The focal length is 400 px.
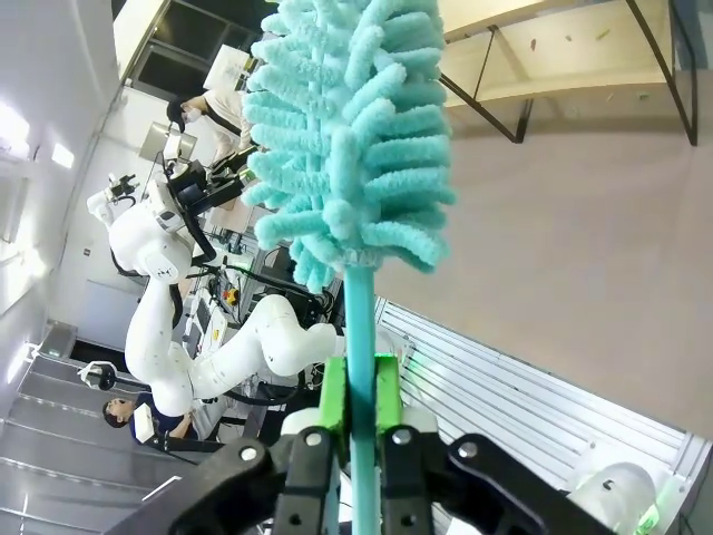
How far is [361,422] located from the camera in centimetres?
14.1

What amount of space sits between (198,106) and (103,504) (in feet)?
11.44

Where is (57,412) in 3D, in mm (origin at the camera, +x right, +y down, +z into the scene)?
(-3269, 1500, 3361)

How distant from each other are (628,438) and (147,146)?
6.79 meters

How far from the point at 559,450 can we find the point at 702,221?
499 millimetres

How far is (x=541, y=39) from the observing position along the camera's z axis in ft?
1.94

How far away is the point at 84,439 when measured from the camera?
3.31m

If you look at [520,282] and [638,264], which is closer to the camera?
[638,264]

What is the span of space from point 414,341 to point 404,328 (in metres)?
0.06

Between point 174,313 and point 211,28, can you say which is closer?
point 174,313

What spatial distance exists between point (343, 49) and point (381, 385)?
118 millimetres

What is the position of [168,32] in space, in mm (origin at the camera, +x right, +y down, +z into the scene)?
(-3126, -4042, 5346)

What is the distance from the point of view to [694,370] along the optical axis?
1.351ft

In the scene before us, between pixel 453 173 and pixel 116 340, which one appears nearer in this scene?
pixel 453 173

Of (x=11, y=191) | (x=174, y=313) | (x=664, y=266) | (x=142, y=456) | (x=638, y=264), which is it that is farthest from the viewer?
(x=142, y=456)

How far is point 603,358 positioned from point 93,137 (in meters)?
6.60

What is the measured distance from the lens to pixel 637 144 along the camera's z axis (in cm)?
55.8

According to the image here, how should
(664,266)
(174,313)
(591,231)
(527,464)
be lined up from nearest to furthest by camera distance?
1. (664,266)
2. (591,231)
3. (527,464)
4. (174,313)

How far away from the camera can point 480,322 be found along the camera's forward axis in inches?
30.49

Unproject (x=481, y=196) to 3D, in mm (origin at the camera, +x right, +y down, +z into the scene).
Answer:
(279, -176, 857)

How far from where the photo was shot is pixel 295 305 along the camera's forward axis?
2.77 meters

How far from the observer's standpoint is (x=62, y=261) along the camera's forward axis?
5.19m

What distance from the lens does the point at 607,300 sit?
563 millimetres
